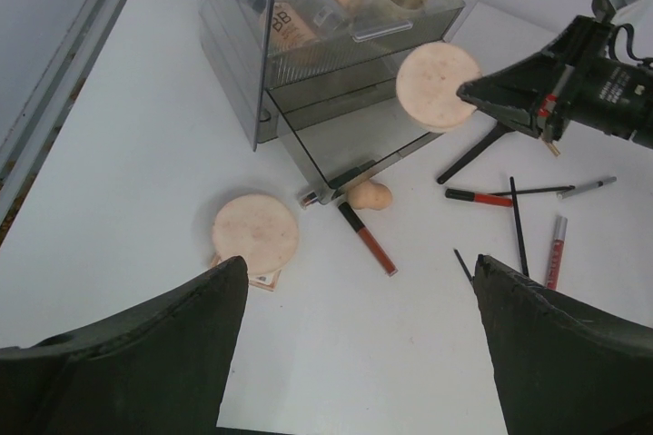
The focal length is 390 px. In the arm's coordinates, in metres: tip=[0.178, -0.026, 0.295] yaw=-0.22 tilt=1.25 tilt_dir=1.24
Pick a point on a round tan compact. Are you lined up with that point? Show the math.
Round tan compact: at (438, 66)
Going straight down, the gripper lands at: (280, 327)
Gap right in the image ~ 0.121 m
Gap up in the image ~ 0.238 m
Image right, in the arm's axes = (cos(yaw), sin(yaw)) = (cos(-0.22), sin(-0.22)) = (0.976, -0.218)
Image up, in the arm's axes = (-sin(yaw), cos(yaw)) = (0.218, 0.976)
Move = gap right * image right + gap up * image up = 0.121 * (0.976, -0.218) + 0.238 * (0.218, 0.976) = (0.170, 0.206) m
Target = tip + move = (0.178, -0.026) + (0.170, 0.206) = (0.348, 0.180) m
Distance to move = sqrt(0.170**2 + 0.206**2) = 0.267 m
Lined up (within 0.02 m)? 0.267 >= 0.02, so no
